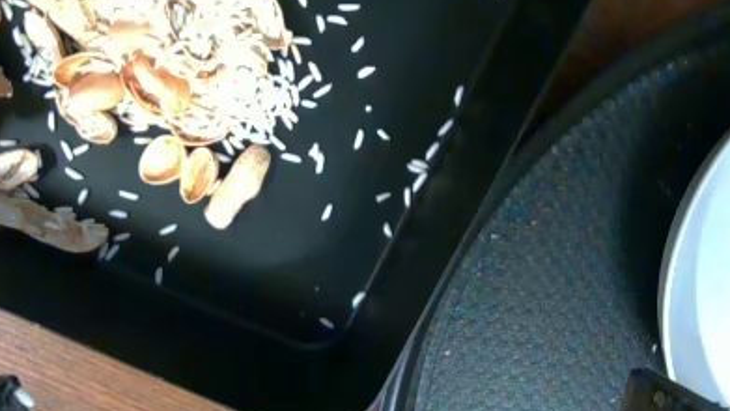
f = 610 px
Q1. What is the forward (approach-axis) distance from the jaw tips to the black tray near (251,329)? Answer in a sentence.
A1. The remaining forward travel before the fingers are even with the black tray near (251,329) is 4.2 inches.

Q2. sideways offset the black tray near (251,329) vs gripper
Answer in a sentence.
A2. Compared with the fingertips, the black tray near (251,329) sits off to the side by 1.1 inches left.

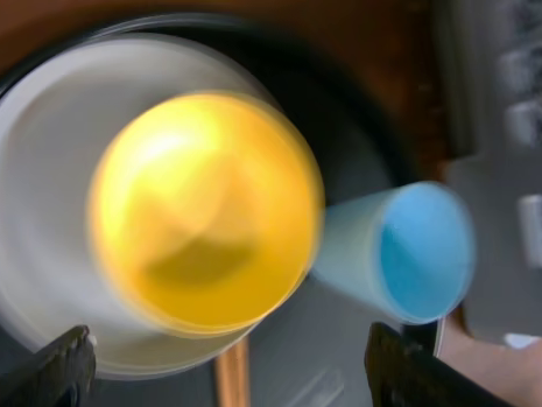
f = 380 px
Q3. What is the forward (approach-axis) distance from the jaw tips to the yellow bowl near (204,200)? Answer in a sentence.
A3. The remaining forward travel before the fingers are even with the yellow bowl is 5.7 inches.

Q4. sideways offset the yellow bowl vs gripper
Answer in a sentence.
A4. Compared with the fingertips, the yellow bowl sits off to the side by 0.7 inches left.

